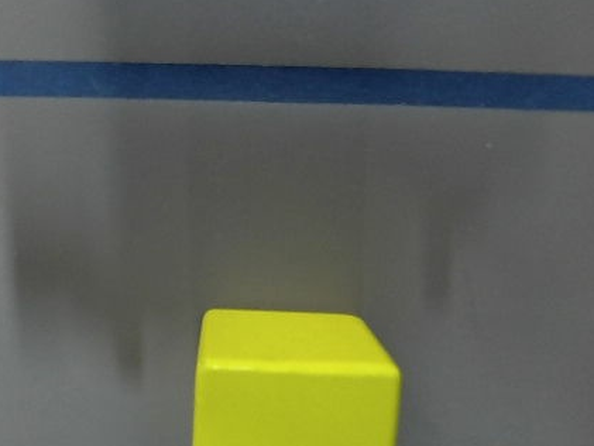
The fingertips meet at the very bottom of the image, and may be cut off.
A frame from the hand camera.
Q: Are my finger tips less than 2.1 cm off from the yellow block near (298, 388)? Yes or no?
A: Yes
